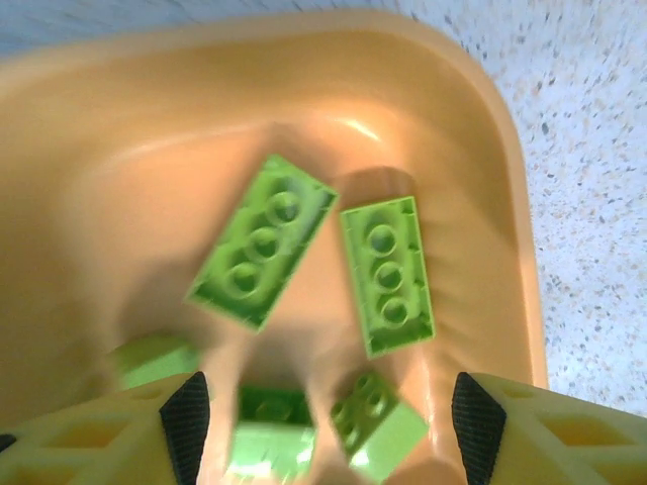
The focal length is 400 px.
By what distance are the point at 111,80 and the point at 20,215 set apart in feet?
0.201

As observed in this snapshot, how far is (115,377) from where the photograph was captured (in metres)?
0.160

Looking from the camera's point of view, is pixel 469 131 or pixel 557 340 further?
pixel 557 340

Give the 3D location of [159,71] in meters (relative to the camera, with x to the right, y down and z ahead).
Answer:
(-0.042, -0.045, 0.101)

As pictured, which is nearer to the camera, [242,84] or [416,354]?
[242,84]

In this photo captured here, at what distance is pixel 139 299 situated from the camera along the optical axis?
160 mm

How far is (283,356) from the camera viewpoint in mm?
175

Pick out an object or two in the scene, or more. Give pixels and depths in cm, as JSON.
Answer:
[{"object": "orange tray", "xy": [505, 152], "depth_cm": 11.5}]

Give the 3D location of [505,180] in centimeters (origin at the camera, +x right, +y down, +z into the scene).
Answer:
(5.5, -2.0, 11.9)

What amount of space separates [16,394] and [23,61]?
96mm

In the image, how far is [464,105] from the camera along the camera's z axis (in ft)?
0.386

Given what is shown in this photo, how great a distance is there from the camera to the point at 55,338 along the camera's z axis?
0.139 m

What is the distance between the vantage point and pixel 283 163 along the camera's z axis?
0.497ft

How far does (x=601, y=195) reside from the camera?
0.197 metres

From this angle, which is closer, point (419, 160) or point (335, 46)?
point (335, 46)

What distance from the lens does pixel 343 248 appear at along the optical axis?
0.567 feet

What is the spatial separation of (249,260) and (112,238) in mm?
54
